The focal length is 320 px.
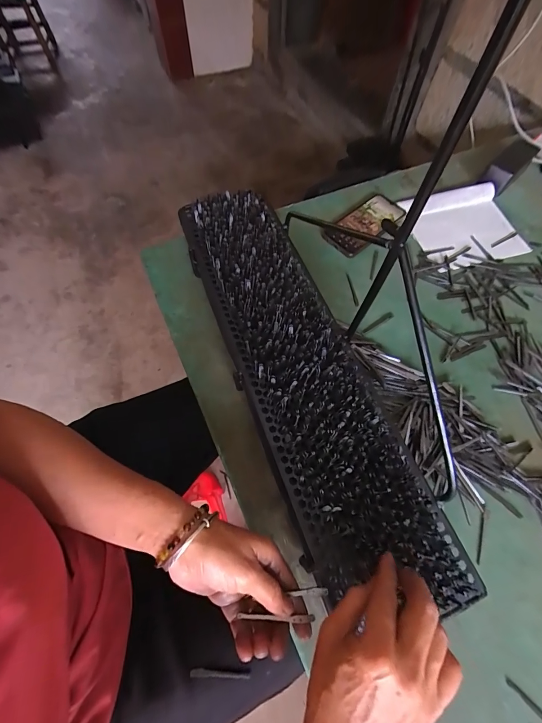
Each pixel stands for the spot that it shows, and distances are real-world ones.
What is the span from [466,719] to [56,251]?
177.6 centimetres

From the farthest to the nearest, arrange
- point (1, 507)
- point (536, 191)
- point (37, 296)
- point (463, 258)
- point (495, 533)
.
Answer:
1. point (37, 296)
2. point (536, 191)
3. point (463, 258)
4. point (495, 533)
5. point (1, 507)

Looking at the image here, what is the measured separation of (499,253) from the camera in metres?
0.59

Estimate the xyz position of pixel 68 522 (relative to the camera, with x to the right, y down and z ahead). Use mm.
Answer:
(-176, 140, 279)

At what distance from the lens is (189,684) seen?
0.33 m

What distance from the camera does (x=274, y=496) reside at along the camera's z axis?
0.38m

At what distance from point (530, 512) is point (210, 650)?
40.9cm

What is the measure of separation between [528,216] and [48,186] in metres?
2.12

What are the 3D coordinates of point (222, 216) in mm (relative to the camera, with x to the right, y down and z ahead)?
(-73, -217, 481)

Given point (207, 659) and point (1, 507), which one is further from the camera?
point (207, 659)

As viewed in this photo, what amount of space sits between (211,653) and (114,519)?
21.4 cm

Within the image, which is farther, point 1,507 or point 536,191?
point 536,191

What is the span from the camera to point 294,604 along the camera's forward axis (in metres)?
0.29

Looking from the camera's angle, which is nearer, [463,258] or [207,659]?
[207,659]

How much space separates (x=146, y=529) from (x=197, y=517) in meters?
0.04

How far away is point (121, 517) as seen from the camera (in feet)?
0.89

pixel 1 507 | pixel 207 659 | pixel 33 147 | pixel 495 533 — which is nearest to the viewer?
pixel 1 507

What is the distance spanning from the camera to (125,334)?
118.2 centimetres

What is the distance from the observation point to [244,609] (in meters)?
0.28

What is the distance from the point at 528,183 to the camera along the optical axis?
0.69m

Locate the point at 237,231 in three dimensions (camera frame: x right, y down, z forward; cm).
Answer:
(-5.0, -19.1, 47.2)

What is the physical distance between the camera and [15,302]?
1286 millimetres

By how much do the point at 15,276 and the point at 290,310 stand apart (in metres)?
1.53
